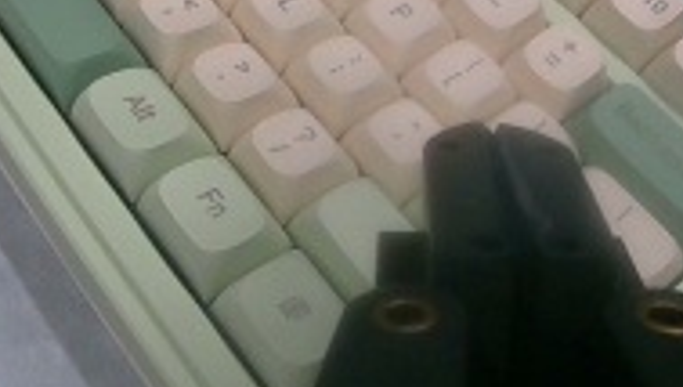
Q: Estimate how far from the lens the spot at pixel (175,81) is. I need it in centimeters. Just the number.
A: 15.5
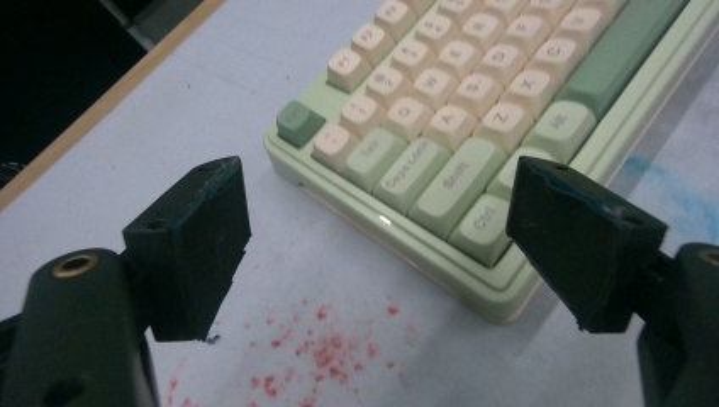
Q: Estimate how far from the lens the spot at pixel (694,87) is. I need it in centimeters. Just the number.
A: 15.0
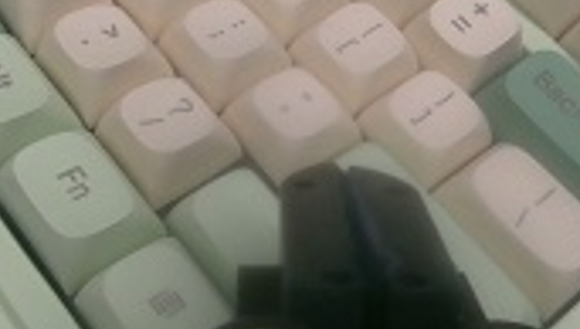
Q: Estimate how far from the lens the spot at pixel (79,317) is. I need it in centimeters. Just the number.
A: 10.7
